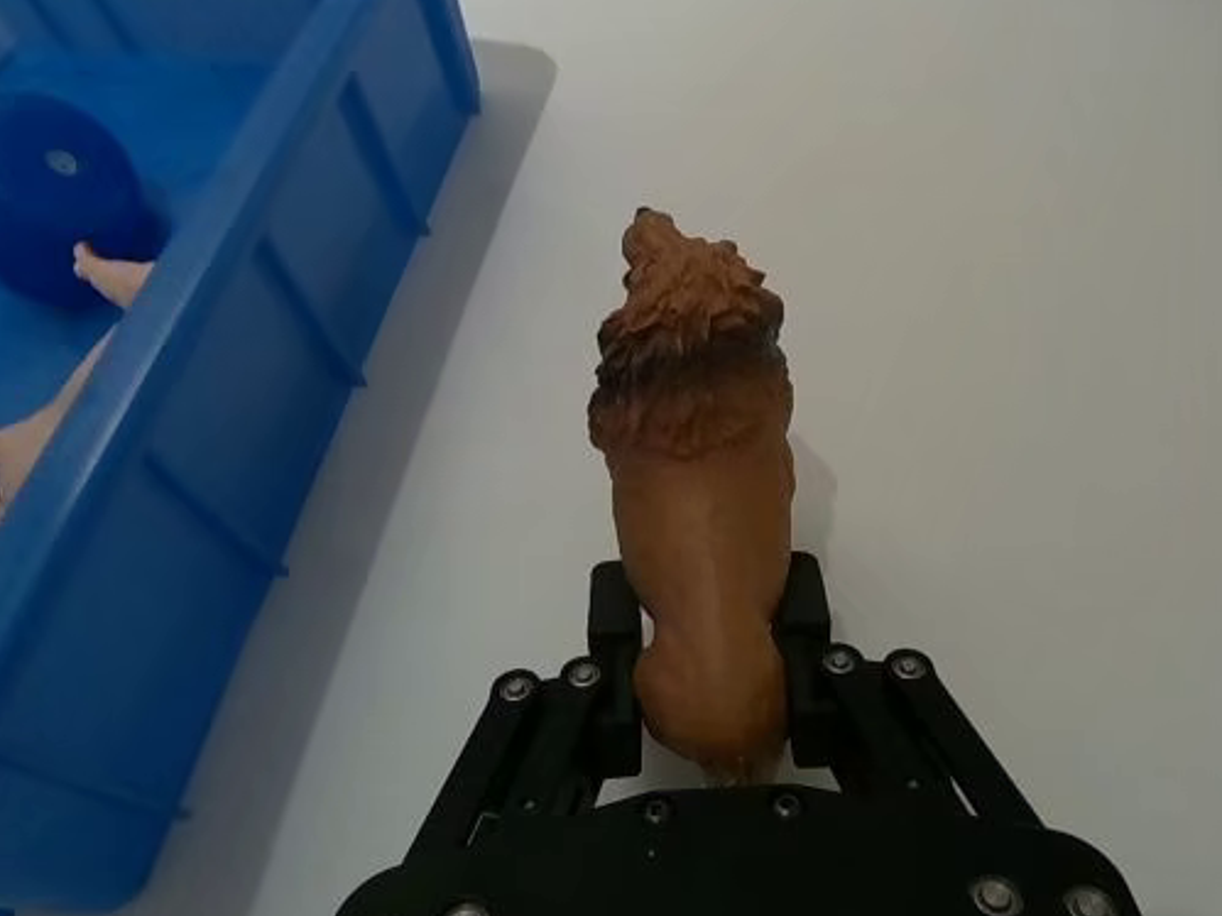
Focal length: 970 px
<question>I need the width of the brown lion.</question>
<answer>I'd estimate 1.2 inches.</answer>
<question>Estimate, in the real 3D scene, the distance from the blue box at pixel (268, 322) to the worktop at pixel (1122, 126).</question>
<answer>About 8.7 inches apart.</answer>
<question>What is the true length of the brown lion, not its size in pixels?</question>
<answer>I make the brown lion about 3.4 inches.</answer>
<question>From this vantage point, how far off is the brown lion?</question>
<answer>The depth is 6.3 inches.</answer>
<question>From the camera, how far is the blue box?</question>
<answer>The blue box sits about 7.2 inches away.</answer>
